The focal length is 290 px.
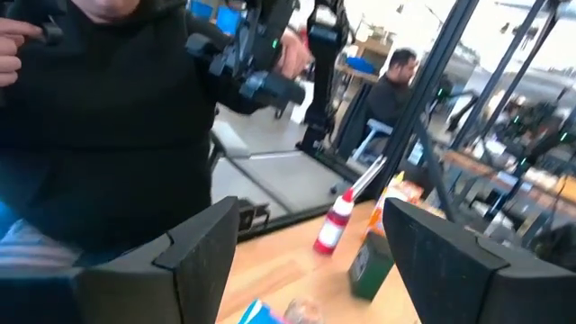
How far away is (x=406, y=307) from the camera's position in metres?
0.427

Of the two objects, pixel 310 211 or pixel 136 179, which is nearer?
pixel 136 179

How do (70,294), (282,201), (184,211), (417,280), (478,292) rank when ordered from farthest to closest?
(282,201), (184,211), (417,280), (478,292), (70,294)

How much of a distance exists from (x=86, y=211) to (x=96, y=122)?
147 mm

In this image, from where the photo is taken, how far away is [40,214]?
456 mm

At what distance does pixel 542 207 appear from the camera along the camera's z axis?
59.52 inches

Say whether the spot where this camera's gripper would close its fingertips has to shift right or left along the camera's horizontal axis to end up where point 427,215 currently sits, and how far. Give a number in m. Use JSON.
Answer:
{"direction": "right", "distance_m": 0.031}

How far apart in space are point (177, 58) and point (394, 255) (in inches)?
19.27

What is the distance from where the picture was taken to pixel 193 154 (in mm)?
568

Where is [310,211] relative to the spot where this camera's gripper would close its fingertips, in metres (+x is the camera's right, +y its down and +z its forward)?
(0.037, 0.084, 0.477)

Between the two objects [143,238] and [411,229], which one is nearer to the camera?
[411,229]

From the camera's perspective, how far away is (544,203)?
150.4cm

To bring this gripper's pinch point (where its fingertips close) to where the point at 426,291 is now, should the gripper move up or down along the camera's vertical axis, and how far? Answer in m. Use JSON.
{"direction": "down", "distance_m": 0.018}

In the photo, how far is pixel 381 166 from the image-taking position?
71.7 centimetres

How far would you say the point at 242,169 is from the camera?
262.1 cm

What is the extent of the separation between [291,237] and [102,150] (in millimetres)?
332

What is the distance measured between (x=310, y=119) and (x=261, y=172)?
1.858m

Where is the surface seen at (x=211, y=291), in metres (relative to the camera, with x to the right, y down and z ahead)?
(-0.020, 0.036, 0.081)

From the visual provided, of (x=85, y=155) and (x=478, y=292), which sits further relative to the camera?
(x=85, y=155)

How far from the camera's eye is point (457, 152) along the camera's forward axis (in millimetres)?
1898

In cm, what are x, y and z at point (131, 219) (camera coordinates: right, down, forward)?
(-26.9, 10.3, 50.9)

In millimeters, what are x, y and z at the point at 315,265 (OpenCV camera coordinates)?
(45, 161, 446)

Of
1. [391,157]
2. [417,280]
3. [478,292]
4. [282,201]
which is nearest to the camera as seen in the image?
[478,292]

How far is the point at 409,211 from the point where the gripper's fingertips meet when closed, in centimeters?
3.3

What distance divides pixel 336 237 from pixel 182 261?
426 millimetres

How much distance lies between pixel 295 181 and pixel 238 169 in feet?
1.775

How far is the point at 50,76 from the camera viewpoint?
1.302 ft
